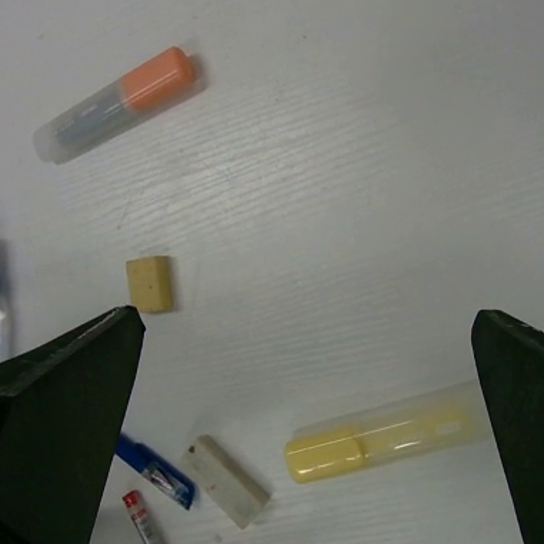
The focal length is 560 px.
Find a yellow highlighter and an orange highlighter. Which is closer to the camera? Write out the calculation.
Yellow highlighter: pixel (383, 433), depth ≈ 28.6 cm
Orange highlighter: pixel (119, 103), depth ≈ 33.5 cm
Compare the depths: 28.6 < 33.5
Closer: yellow highlighter
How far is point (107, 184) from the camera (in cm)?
35.3
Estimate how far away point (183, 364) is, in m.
0.334
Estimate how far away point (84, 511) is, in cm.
11.4
